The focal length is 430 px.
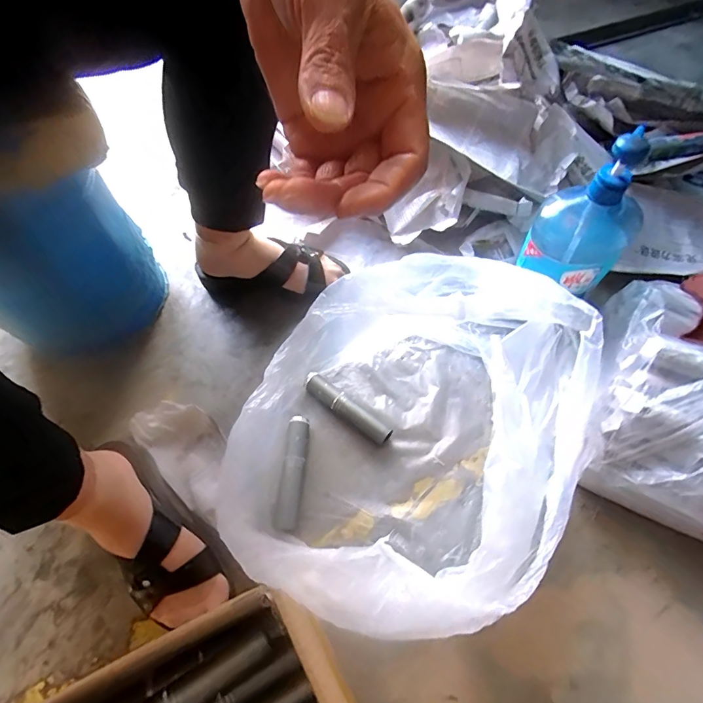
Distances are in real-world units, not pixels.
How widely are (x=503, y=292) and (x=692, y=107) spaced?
0.52 metres

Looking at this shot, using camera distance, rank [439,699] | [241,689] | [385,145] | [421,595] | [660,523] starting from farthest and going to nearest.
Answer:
1. [660,523]
2. [439,699]
3. [241,689]
4. [421,595]
5. [385,145]

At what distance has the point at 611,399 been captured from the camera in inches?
18.65

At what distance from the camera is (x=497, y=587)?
1.025 ft

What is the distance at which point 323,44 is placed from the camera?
0.16m

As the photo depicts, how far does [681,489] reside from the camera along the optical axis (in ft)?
1.39

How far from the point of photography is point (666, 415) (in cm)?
42.8

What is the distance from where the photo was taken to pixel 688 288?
0.49 m

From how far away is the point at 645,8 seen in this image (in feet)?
2.81

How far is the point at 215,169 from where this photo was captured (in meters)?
0.48

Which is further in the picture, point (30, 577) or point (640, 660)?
point (30, 577)

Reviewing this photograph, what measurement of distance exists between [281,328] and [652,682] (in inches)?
22.27

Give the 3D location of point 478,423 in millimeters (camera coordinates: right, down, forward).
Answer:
(164, 93, 552)

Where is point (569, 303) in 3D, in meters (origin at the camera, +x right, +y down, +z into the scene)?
(0.219, -0.048, 0.430)

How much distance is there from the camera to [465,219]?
2.105 ft

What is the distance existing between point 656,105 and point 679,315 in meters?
0.45

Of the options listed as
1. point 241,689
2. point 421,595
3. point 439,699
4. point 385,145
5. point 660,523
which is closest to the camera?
point 385,145

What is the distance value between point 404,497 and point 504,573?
20.0 centimetres

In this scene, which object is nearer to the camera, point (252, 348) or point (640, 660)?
point (640, 660)

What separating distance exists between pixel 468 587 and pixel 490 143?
0.59 metres

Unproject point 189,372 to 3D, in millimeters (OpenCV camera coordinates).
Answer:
(-231, 30, 610)

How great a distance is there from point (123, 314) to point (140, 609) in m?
0.37
